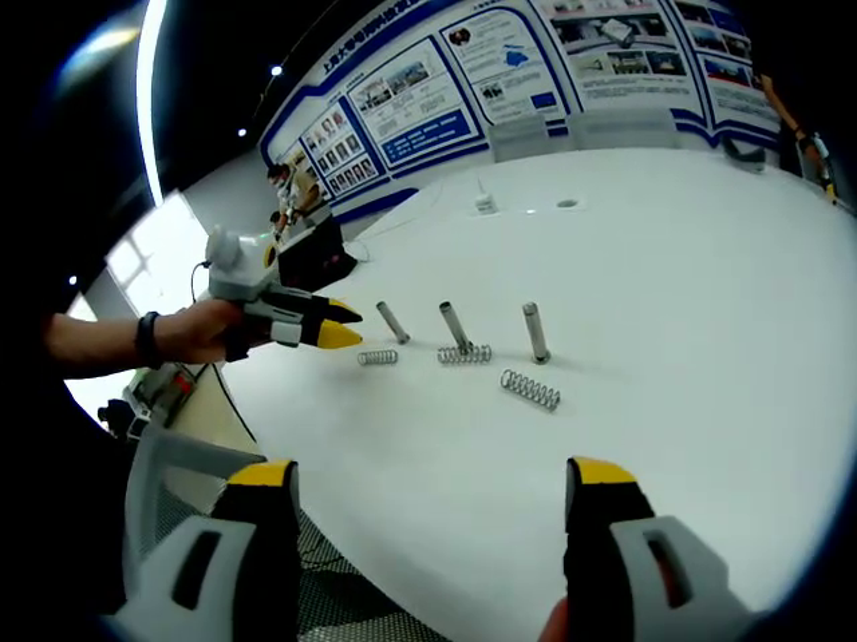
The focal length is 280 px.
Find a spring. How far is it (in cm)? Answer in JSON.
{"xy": [480, 353], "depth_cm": 26.8}
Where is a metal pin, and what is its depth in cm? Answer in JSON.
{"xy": [403, 337], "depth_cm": 33.3}
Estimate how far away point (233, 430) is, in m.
1.709
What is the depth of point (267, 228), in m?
3.774
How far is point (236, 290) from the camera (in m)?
0.228
